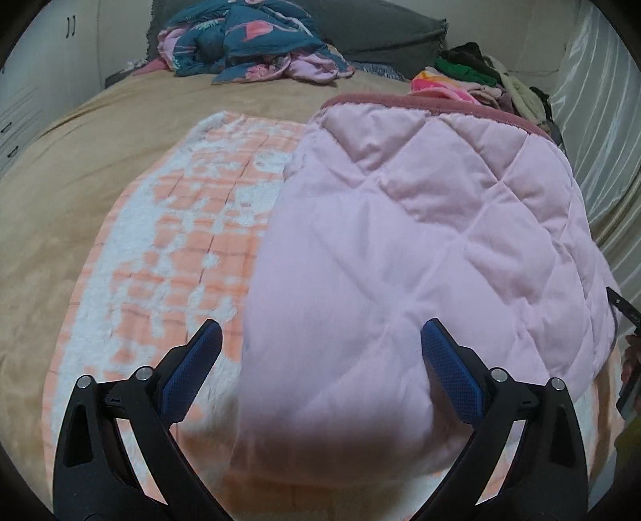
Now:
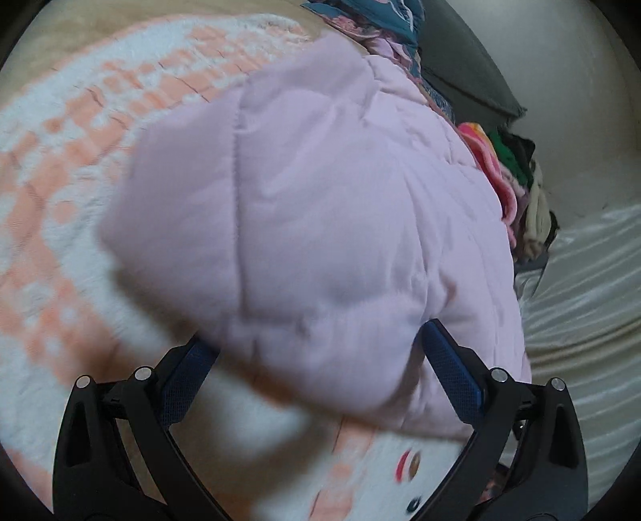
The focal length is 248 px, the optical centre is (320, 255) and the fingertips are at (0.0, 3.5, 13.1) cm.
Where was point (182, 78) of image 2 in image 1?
[186, 246]
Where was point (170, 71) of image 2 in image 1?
[172, 247]
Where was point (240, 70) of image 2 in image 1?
[222, 201]
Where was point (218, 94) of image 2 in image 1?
[226, 240]
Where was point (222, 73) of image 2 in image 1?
[211, 217]
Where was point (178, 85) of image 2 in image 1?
[188, 255]
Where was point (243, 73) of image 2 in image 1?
[226, 202]
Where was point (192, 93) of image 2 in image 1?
[205, 254]
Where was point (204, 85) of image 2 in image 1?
[208, 240]
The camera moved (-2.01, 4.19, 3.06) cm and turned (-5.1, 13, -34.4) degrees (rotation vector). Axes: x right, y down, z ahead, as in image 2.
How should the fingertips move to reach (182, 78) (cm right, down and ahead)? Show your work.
Same point in image 1: (186, 246)
Lens distortion: too large to triangulate
Depth ≈ 14.4 cm
Right of the camera ≈ -11.7 cm
Down from the camera ≈ -14.9 cm
Offset = (right, down, depth) − fingertips = (-11.7, -14.9, 14.4) − (0.0, 3.5, 13.1) = (-11.7, -18.4, 1.3) cm
Is that point where the fingertips would close? no
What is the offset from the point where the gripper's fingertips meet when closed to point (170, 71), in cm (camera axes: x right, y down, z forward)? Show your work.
Same point in image 1: (172, 247)
Lens distortion: too large to triangulate
Depth ≈ 13.8 cm
Right of the camera ≈ -12.9 cm
Down from the camera ≈ -15.8 cm
Offset = (right, down, depth) − fingertips = (-12.9, -15.8, 13.8) − (0.0, 3.5, 13.1) = (-12.9, -19.3, 0.7) cm
Is that point where the fingertips would close? no
